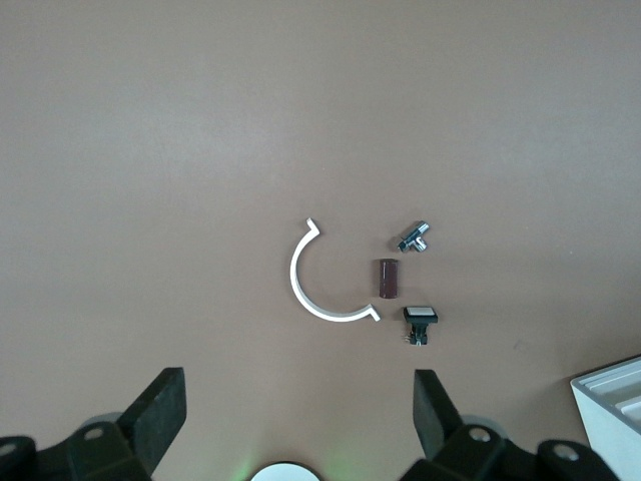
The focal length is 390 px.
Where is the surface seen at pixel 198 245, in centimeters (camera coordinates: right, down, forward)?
(-20.7, 0.0, 64.3)

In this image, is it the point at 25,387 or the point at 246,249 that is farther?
the point at 25,387

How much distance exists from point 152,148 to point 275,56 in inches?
9.61

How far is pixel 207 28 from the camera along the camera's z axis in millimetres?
592

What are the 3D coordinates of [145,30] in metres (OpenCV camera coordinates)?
(-0.275, -0.331, 0.595)

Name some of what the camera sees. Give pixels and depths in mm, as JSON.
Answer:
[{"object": "table", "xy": [295, 411], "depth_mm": 683}]

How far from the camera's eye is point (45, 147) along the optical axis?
623 mm

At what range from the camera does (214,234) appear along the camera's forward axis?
2.099 feet

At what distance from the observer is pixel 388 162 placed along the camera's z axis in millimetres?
617

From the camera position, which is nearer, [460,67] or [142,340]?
[460,67]

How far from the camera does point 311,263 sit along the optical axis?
64.3 centimetres

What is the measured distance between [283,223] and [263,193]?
0.058m

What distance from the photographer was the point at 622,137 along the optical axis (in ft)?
1.982

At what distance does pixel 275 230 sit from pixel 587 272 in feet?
1.701

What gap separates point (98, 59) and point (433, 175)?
1.827 feet

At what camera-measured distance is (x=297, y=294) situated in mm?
628

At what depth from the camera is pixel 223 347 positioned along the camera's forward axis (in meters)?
0.668

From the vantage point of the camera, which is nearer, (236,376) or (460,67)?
(460,67)
